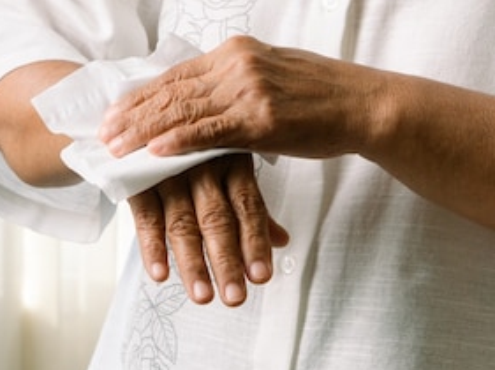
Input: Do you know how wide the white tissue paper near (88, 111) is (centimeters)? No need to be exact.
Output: 12 cm
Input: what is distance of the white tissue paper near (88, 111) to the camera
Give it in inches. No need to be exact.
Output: 52 in
